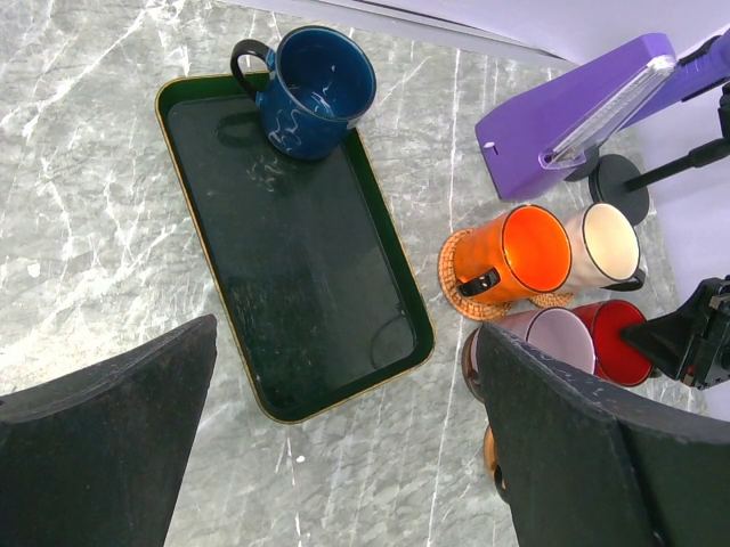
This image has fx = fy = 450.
I need the width of the navy blue cup.
(A) 0.105 meters
(B) 0.035 meters
(C) 0.060 meters
(D) 0.182 meters
A
Need to know the nearer one: the tan coaster at pixel (472,310) or the handle at pixel (487,279).
(A) the handle
(B) the tan coaster
A
From this vantage point, how far off is the tray?
(A) 0.792 meters
(B) 2.811 meters
(C) 0.421 meters
(D) 1.493 meters
C
Estimate the camera's range to the navy blue cup.
(A) 0.210 meters
(B) 0.437 meters
B
